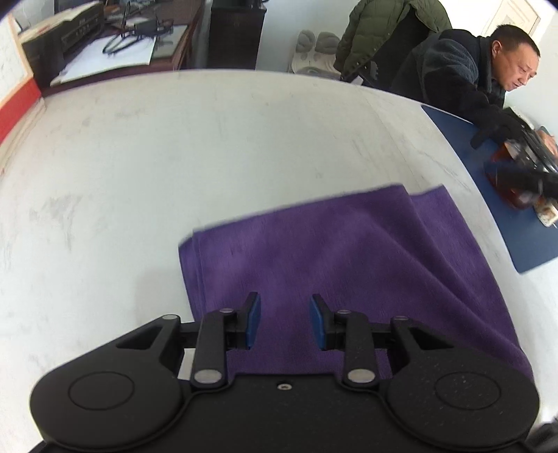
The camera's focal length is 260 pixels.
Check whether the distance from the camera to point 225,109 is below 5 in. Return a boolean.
False
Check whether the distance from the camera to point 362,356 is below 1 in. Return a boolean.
False
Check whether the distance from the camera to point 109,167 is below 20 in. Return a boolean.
True
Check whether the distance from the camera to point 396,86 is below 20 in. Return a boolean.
False
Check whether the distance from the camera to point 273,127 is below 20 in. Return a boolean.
True
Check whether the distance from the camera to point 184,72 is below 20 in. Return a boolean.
True
